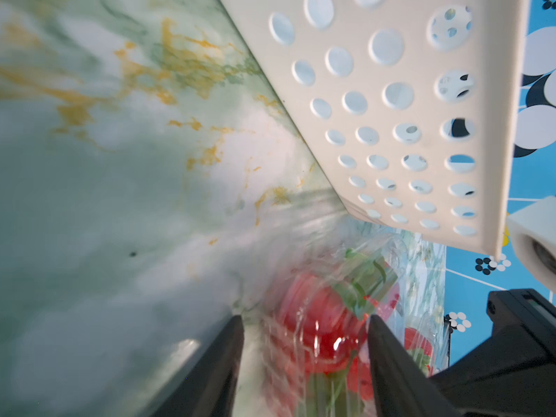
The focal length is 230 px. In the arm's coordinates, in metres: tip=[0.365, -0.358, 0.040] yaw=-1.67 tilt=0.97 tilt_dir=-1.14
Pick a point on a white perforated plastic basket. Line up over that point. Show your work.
White perforated plastic basket: at (392, 77)
Where the gripper would land: (298, 328)
Offset right in the picture ≈ 0.004 m
Offset up in the picture ≈ 0.086 m
Picture right, in the arm's axes = (cos(yaw), sin(yaw)) = (cos(-1.67), sin(-1.67)) = (-0.099, -0.995)
Picture up, in the arm's axes = (-sin(yaw), cos(yaw)) = (0.995, -0.099)
Move = offset right × picture right + offset up × picture up = 0.004 × (-0.099, -0.995) + 0.086 × (0.995, -0.099) = (0.085, -0.012) m
Goal = tip + move = (0.365, -0.358) + (0.085, -0.012) = (0.450, -0.370) m
Length of the move = √(0.085² + (-0.012)²) = 0.086 m
Lined up before the move (within 0.02 m)? 0.086 ≥ 0.02, so no
